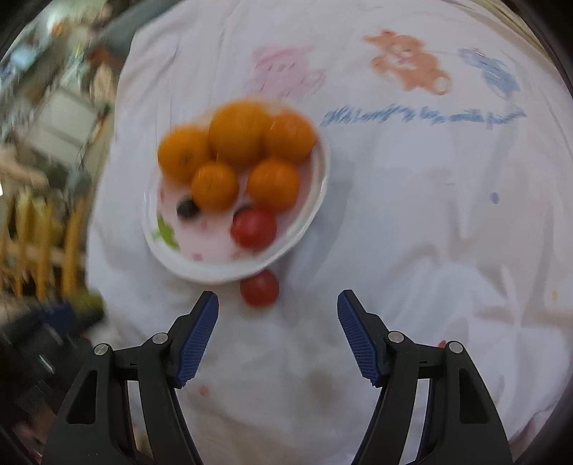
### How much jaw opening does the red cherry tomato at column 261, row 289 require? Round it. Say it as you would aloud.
Three centimetres

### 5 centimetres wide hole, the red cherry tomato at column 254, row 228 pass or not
Yes

